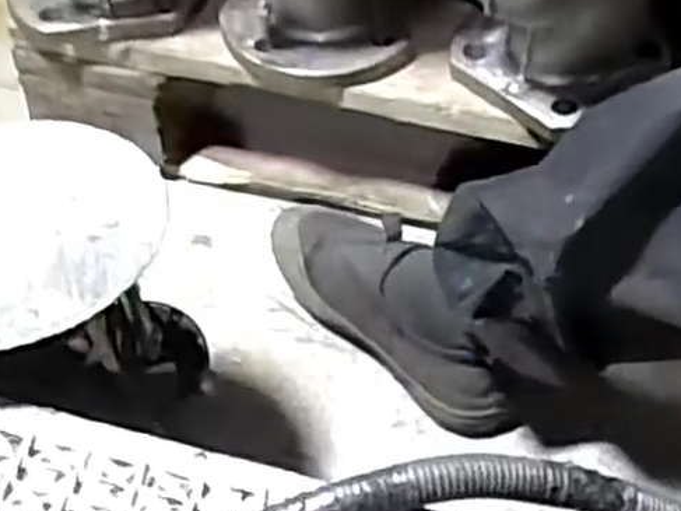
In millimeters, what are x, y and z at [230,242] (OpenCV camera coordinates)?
(-93, -11, 885)

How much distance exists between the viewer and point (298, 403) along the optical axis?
76.9cm

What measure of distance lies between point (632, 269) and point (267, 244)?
15.86 inches

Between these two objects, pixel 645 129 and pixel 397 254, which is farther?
pixel 397 254

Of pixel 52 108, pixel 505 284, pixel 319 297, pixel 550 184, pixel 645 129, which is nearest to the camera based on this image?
pixel 645 129

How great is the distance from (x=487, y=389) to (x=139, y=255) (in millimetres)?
289

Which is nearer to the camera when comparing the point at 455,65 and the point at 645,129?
the point at 645,129

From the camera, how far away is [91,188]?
0.562 metres

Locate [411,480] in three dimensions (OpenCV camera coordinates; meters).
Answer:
(0.032, 0.099, 0.465)

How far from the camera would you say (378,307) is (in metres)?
0.749

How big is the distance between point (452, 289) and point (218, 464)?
215 mm

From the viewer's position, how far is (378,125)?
33.10 inches

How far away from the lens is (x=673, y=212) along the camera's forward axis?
1.666 feet

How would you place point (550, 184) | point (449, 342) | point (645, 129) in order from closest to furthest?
point (645, 129), point (550, 184), point (449, 342)

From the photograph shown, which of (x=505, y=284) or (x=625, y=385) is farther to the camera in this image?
(x=625, y=385)

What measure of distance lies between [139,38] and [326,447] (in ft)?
1.151

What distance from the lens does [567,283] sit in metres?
0.554

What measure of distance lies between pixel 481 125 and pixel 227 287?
0.802ft

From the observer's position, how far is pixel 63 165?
1.880ft

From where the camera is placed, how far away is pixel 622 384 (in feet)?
2.458

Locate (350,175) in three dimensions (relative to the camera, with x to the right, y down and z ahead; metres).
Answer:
(0.008, -0.068, 0.891)

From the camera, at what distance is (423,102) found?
79.5 centimetres

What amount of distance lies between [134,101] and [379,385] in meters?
0.305
